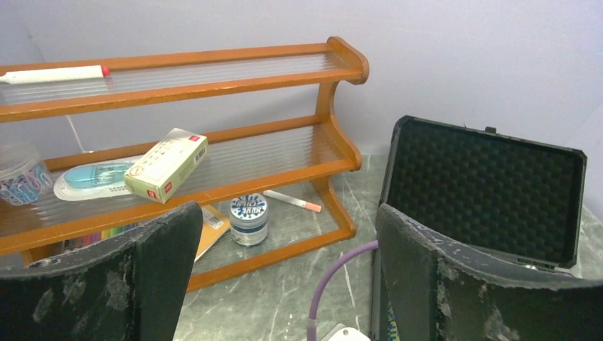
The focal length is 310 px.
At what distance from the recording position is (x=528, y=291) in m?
0.049

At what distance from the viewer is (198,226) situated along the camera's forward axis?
143mm

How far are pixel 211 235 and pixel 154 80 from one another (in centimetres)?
26.6

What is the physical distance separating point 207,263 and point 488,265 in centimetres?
47.9

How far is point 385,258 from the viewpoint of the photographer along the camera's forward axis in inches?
5.03

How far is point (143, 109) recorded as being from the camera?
63.2 centimetres

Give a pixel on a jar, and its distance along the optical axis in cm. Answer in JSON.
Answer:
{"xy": [248, 218], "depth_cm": 47.5}

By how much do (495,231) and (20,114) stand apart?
67.9 cm

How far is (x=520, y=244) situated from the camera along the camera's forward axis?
1.749 feet

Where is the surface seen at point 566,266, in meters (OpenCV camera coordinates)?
(0.445, 0.158, 0.508)

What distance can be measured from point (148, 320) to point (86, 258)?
0.031 metres

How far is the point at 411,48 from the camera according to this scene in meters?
0.599

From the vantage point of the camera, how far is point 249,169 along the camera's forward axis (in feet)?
1.511

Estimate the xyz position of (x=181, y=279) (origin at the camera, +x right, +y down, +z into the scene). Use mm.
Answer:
(-48, 43, 122)

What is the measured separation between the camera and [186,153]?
0.415 metres

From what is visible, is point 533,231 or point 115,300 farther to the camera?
point 533,231

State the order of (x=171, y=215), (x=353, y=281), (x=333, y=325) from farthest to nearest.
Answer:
1. (x=353, y=281)
2. (x=333, y=325)
3. (x=171, y=215)

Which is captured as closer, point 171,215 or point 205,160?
point 171,215
